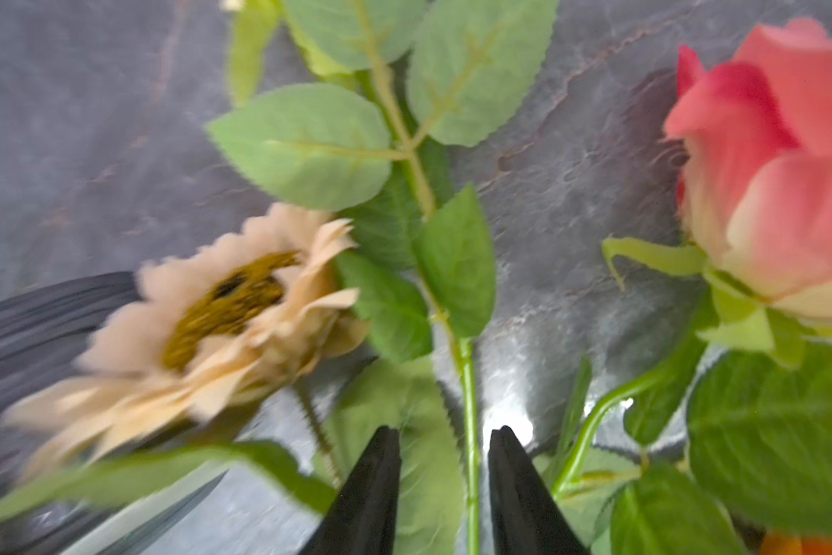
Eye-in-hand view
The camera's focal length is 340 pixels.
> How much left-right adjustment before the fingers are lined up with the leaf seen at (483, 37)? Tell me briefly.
0.010 m right or so.
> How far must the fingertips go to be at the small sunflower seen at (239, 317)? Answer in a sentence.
The fingertips are 0.067 m from the small sunflower seen at (239, 317).
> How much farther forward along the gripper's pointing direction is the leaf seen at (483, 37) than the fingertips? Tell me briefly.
Around 0.035 m to go.
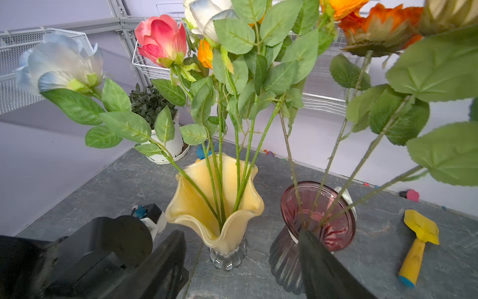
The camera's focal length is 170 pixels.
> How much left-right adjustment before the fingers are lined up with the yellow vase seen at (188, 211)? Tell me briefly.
0.077 m left or so.
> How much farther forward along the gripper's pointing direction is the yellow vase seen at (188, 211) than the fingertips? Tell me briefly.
Around 0.116 m to go.
